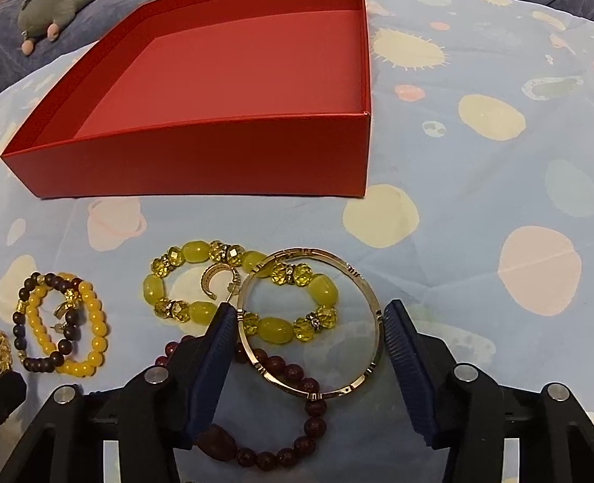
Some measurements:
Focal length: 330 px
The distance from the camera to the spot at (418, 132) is 17 centimeters.
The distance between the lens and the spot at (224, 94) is 21 centimeters.
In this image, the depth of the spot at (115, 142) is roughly 14 centimeters.
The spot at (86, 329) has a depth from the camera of 14 centimeters.
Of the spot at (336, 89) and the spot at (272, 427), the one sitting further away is the spot at (336, 89).
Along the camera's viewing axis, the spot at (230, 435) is 11 centimeters out.
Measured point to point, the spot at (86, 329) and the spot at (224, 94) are 17 centimeters apart.
